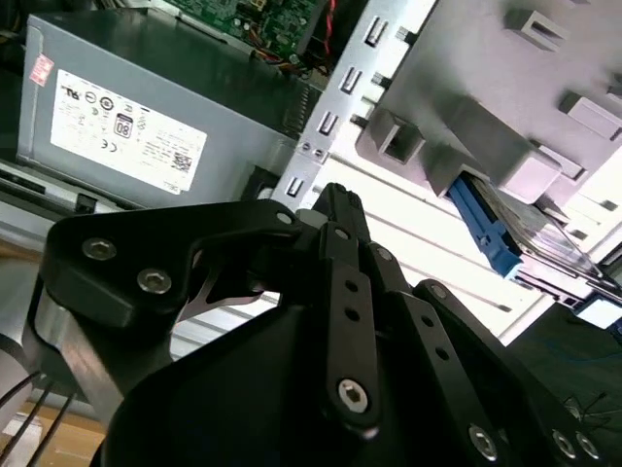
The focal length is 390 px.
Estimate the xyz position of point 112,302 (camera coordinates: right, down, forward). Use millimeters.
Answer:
(-36, 13, 69)

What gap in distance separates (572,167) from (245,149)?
0.32m

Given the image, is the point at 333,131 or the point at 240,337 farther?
the point at 333,131

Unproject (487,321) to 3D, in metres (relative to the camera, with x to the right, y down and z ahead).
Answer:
(0.223, 0.113, 0.481)

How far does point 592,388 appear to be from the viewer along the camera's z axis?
1.75 metres

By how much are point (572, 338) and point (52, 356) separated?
194.4cm

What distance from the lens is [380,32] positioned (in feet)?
0.53

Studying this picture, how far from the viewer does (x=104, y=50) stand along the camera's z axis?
18.3 cm

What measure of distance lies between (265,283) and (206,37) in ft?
0.88

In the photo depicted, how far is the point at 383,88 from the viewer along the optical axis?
33.8 cm

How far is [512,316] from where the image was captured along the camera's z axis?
475 millimetres

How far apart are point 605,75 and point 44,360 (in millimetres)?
418

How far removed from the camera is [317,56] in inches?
7.32

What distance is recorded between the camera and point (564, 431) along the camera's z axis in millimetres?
81

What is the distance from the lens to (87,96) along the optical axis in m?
0.19

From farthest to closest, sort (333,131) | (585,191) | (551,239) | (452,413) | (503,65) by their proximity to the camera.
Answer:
(585,191), (503,65), (551,239), (333,131), (452,413)

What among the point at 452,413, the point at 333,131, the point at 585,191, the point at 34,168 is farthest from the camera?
the point at 585,191

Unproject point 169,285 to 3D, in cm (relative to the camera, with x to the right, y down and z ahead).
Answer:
(-2.7, 1.1, 7.5)

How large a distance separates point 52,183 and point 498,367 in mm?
231

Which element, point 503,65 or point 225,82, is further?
point 503,65

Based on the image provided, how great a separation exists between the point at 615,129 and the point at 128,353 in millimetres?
417

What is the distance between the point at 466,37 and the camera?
0.31 meters

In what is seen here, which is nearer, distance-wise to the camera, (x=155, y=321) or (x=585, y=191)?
(x=155, y=321)
